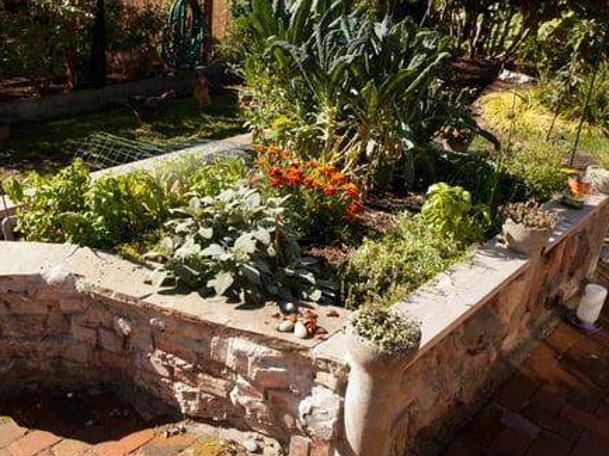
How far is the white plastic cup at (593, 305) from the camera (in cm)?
348.4
